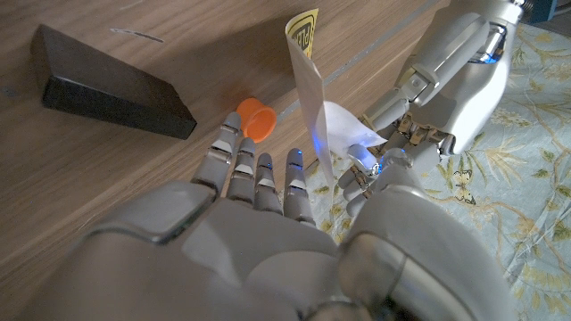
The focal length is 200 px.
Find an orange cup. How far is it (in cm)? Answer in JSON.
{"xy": [259, 115], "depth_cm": 29.1}
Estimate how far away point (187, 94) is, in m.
0.231
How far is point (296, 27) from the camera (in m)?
0.272
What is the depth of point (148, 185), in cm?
27.1
